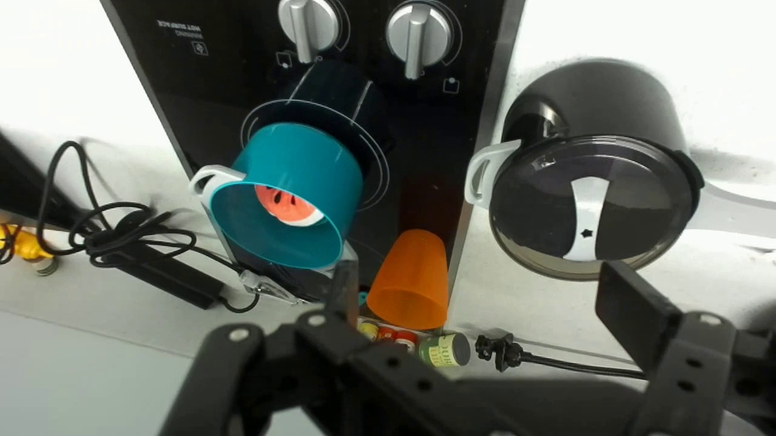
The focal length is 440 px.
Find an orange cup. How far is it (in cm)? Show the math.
Pixel: (421, 309)
Opposite edges: (404, 327), (415, 229)
Apparent size = √((415 − 404)² + (327 − 229)²) = 99 px
Physical size ≈ 10.0 cm
Depth = focal length × physical size / apparent size = 440 × 10.0 / 99 = 44.4 cm
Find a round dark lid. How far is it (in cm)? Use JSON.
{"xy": [591, 200], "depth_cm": 25.2}
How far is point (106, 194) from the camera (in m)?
0.565
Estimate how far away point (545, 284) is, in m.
0.492
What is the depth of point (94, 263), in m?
0.542
